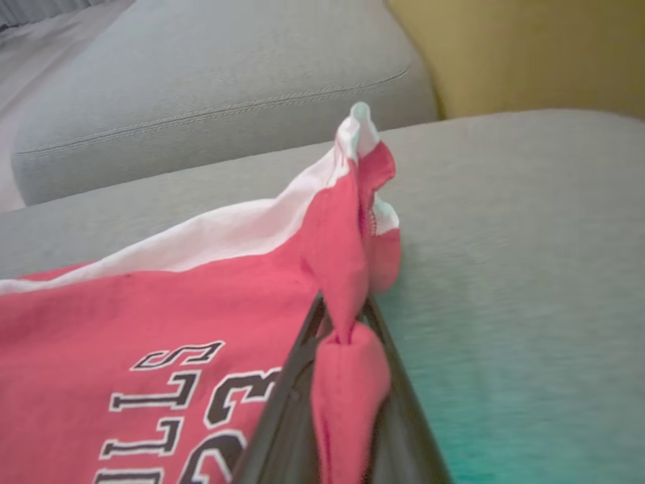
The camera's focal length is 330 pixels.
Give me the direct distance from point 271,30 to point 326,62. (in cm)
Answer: about 11.8 cm
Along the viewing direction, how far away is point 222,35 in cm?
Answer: about 47.2 cm
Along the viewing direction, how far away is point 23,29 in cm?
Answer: about 267.4 cm
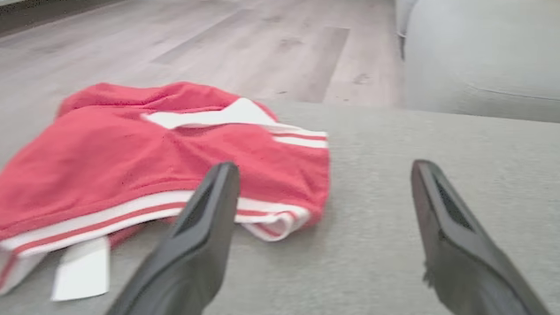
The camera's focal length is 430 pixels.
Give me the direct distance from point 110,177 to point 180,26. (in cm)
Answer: about 216.2 cm
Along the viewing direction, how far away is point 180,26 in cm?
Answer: about 227.3 cm
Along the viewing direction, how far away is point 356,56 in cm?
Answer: about 189.9 cm
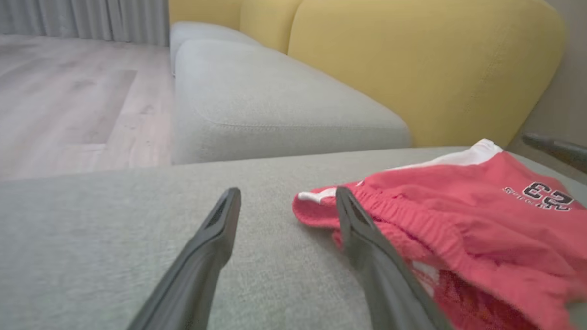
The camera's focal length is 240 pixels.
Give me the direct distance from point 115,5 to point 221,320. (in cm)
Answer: about 353.6 cm
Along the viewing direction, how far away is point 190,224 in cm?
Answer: about 15.8 cm
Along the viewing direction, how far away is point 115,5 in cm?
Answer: about 250.4 cm
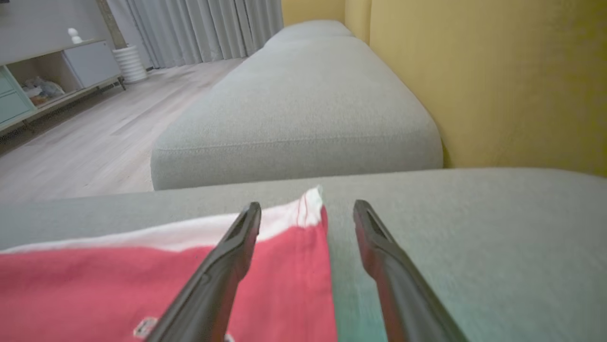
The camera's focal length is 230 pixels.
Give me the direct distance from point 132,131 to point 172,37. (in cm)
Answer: about 234.0 cm
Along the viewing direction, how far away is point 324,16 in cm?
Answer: about 213.3 cm
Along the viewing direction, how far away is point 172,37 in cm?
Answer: about 300.5 cm
